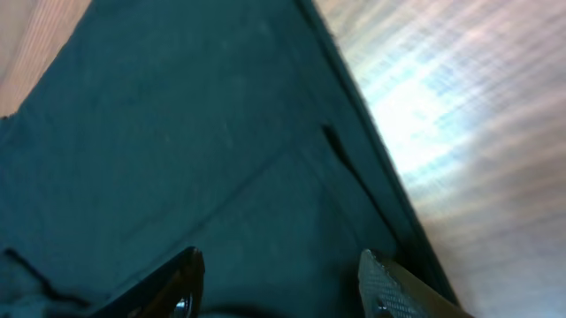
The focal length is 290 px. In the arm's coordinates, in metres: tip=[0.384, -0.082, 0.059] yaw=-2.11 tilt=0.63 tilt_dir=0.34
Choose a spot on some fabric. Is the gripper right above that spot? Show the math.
Fabric: pixel (168, 150)
Where the gripper would land: (343, 218)
Offset right in the picture ≈ -0.144 m
Offset up in the picture ≈ 0.034 m
Picture right, in the arm's axes = (cos(yaw), sin(yaw)) = (cos(-2.11), sin(-2.11)) = (-0.513, -0.858)
Picture up, in the arm's axes = (-sin(yaw), cos(yaw)) = (0.858, -0.513)
Move = offset right * picture right + offset up * picture up = -0.144 * (-0.513, -0.858) + 0.034 * (0.858, -0.513) = (0.103, 0.106) m
Target = tip + move = (0.384, -0.082) + (0.103, 0.106) = (0.487, 0.024) m
Length of the move = sqrt(0.103^2 + 0.106^2) = 0.148 m
Lined up (within 0.02 m)? 0.148 >= 0.02, so no
